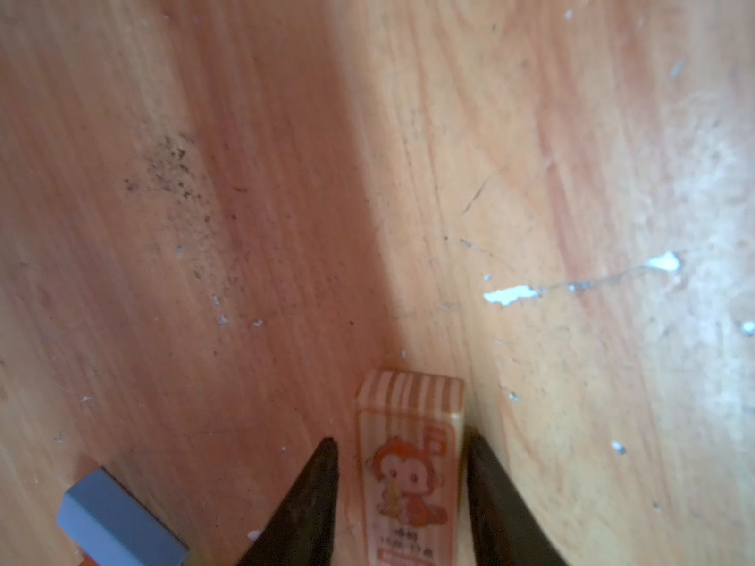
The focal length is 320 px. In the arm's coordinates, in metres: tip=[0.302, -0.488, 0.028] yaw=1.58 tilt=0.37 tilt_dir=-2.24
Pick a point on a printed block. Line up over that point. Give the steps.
Printed block: pixel (409, 471)
Going straight down, the gripper lands at: (402, 452)
Error right in the image ≈ 0.005 m
Error up in the image ≈ 0.005 m (measured parallel to the ground, though from here the point appears below the landing spot)
Image right, in the arm's axes = (cos(yaw), sin(yaw)) = (cos(1.58), sin(1.58)) = (-0.009, 1.000)
Image up, in the arm's axes = (-sin(yaw), cos(yaw)) = (-1.000, -0.009)
Move = error right × image right + error up × image up = 0.005 × (-0.009, 1.000) + 0.005 × (-1.000, -0.009) = (-0.005, 0.005) m
New position = tip + move = (0.302, -0.488) + (-0.005, 0.005) = (0.297, -0.483) m
Distance to move = √((-0.005)² + 0.005²) = 0.007 m
Lined up already (within 0.02 m)? 0.007 < 0.02, so yes
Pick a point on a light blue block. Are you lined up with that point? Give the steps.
Light blue block: pixel (116, 524)
Going straight down, the gripper lands at: (402, 452)
Error right in the image ≈ -0.133 m
Error up in the image ≈ -0.065 m
Image right, in the arm's axes = (cos(yaw), sin(yaw)) = (cos(1.58), sin(1.58)) = (-0.009, 1.000)
Image up, in the arm's axes = (-sin(yaw), cos(yaw)) = (-1.000, -0.009)
Move = error right × image right + error up × image up = -0.133 × (-0.009, 1.000) + (-0.065) × (-1.000, -0.009) = (0.066, -0.132) m
New position = tip + move = (0.302, -0.488) + (0.066, -0.132) = (0.368, -0.620) m
Distance to move = √(0.066² + (-0.132)²) = 0.148 m
Lined up (within 0.02 m)? 0.148 ≥ 0.02, so no
